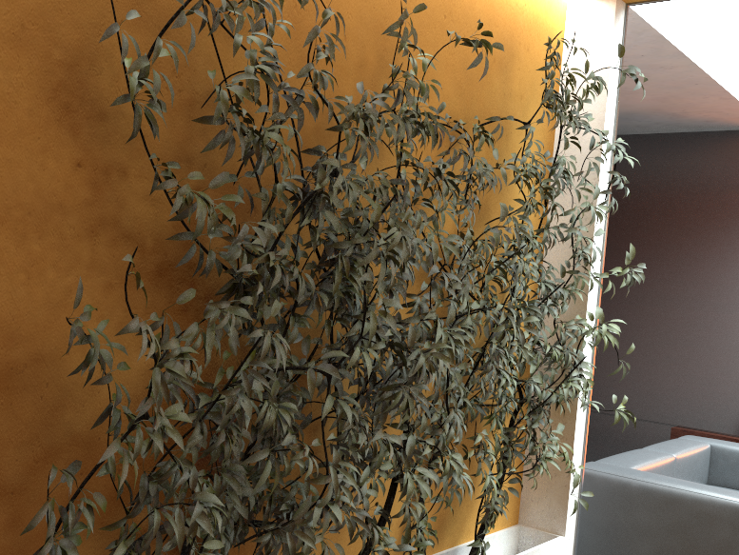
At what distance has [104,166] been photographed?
2.17 m

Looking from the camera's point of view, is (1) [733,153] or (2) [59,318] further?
(1) [733,153]

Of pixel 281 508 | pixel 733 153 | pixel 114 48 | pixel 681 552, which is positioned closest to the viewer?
pixel 114 48

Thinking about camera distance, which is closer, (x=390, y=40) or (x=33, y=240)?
(x=33, y=240)

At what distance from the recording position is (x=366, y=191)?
258cm

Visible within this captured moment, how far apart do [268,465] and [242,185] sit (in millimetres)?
907

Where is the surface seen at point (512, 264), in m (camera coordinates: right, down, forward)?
(0.52, -0.05, 3.11)

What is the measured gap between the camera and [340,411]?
90.6 inches

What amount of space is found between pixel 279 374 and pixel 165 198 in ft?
1.93

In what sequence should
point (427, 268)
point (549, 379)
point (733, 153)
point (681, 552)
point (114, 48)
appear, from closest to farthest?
point (114, 48)
point (427, 268)
point (549, 379)
point (681, 552)
point (733, 153)

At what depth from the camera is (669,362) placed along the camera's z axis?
698 cm

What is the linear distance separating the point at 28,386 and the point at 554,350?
7.62ft

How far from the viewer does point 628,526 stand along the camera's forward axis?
4.34 metres

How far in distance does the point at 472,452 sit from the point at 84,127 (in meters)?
1.81

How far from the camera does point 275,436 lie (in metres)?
2.50

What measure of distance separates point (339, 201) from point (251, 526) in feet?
3.40

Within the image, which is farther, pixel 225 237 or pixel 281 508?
pixel 281 508

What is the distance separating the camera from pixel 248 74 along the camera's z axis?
6.79 ft

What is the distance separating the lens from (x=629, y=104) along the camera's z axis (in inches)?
245

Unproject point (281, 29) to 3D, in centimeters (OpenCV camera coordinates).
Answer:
(-28, -78, 266)

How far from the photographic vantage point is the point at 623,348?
7212 millimetres

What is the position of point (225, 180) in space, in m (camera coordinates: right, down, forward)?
(-0.37, -0.25, 2.15)

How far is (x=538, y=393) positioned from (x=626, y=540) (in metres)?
1.28
